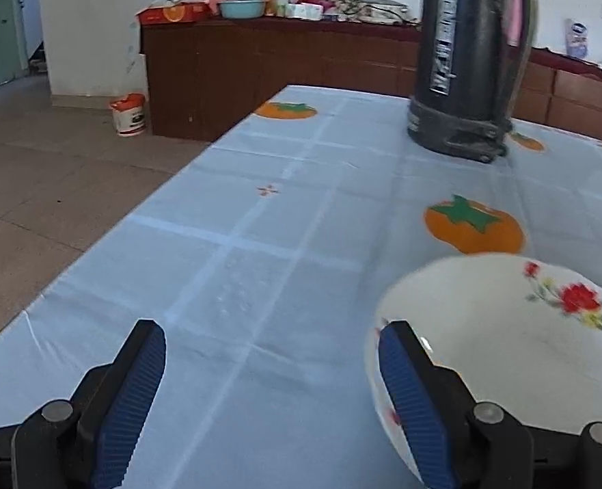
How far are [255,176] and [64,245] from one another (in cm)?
160.6

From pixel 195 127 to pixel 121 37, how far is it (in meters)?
1.105

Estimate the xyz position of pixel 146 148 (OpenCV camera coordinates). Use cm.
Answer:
(-98.9, -61.5, 252.5)

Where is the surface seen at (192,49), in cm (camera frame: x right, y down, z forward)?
(-63.6, -115.7, 225.4)

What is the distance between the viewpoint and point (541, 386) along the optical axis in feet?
0.636

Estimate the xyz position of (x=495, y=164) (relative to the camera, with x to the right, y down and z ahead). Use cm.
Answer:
(22.4, -8.8, 44.0)

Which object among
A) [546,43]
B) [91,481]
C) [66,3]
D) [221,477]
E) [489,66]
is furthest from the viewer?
[66,3]

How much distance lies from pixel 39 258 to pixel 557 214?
182.8cm

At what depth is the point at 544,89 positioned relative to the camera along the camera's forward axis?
5.768 ft

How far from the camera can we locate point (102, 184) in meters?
2.098

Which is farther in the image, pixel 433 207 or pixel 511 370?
pixel 433 207

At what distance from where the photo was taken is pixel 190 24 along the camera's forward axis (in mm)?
2163

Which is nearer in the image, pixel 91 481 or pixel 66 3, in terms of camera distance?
pixel 91 481

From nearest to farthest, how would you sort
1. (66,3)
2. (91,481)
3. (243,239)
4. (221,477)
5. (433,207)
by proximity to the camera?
(91,481) < (221,477) < (243,239) < (433,207) < (66,3)

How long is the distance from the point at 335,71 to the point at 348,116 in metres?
1.723

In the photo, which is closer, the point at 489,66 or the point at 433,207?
the point at 433,207

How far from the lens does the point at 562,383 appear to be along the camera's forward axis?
193 mm

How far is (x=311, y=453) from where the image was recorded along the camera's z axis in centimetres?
17.4

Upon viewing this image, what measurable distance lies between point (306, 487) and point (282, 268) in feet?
0.502

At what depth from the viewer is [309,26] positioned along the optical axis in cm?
200.0

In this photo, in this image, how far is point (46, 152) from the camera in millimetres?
2474

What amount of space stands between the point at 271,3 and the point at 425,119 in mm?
2287

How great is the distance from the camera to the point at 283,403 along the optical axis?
0.196 m
